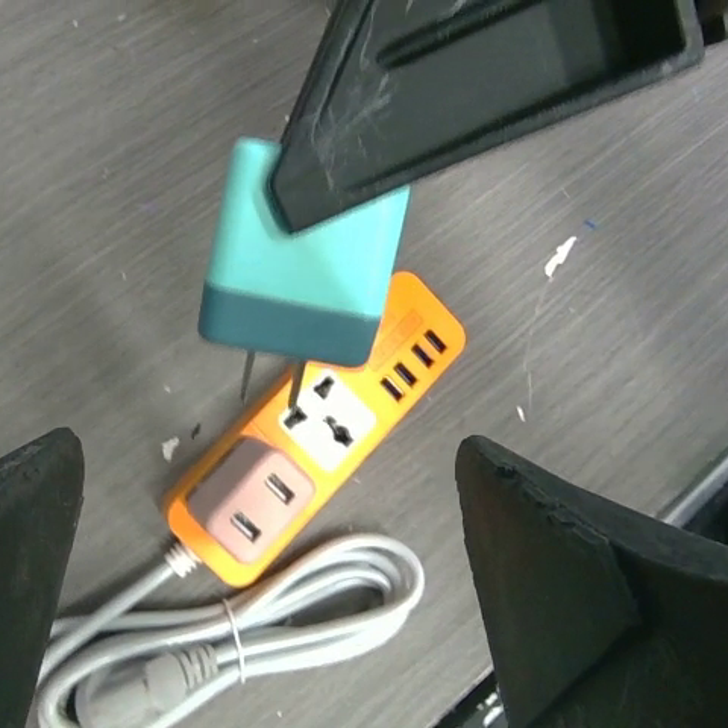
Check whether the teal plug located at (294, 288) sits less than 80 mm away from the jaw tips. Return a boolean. true
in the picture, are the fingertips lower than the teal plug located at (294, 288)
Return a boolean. true
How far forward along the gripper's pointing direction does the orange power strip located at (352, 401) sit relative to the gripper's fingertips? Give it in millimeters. 94 mm
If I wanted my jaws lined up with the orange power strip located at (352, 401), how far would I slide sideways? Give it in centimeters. right: 3.5 cm
